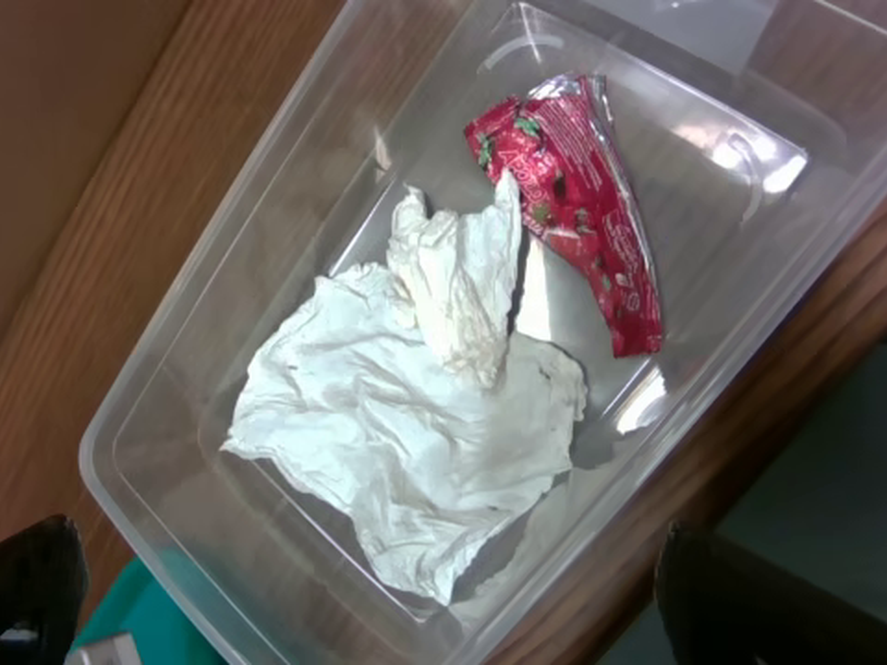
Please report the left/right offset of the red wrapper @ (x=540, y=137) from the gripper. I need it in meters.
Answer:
Probably 0.080 meters to the right.
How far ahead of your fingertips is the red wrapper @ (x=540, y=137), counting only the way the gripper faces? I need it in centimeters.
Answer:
22.6 centimeters along the approach axis.
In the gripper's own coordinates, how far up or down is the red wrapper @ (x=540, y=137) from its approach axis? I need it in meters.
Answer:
You'd move 0.036 meters up.
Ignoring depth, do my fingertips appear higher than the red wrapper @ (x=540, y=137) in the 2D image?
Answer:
No.
